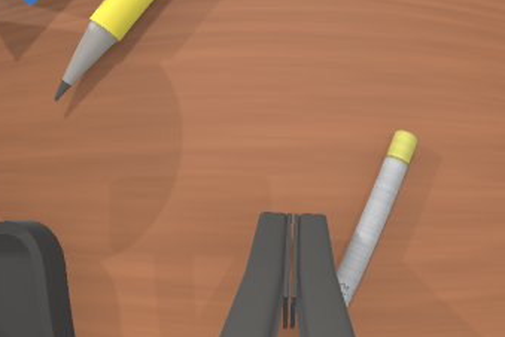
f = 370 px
The pen seen at (367, 230) — left of the gripper or not? Reply YES or NO.
Answer: NO
How far away from the fingertips is the tray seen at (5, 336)? Tell me briefly.
Answer: My estimate: 146 mm.
Give the along-axis distance from the fingertip plane to the spot at (291, 131). Tell me briefly.
Answer: Approx. 30 mm.
Side offset from my fingertips to the spot at (306, 41)? Answer in a sentence.
Answer: I'd say 4 mm to the right.
With 70 mm more along my pointing direction, would I still be short of the spot at (306, 41)? Reply YES or NO.
Answer: NO
What depth would a depth sensor at the camera report for the pen seen at (367, 230)? Answer in a sentence.
Answer: That's 126 mm.
